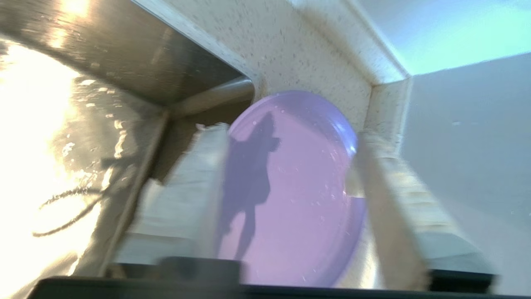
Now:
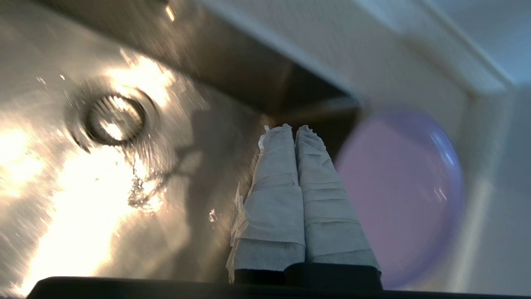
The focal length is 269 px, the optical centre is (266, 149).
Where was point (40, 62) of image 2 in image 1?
out of view
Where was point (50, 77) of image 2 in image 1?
out of view
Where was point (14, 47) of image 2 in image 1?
out of view
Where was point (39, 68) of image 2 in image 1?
out of view
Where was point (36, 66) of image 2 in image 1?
out of view
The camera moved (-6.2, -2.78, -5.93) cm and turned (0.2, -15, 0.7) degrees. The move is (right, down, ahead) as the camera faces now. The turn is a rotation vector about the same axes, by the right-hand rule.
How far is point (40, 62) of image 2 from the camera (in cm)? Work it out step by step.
In image 1: out of view, so can't triangulate
Depth ≈ 37.0 cm
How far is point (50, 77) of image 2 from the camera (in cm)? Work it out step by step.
In image 1: out of view, so can't triangulate
Depth ≈ 37.4 cm
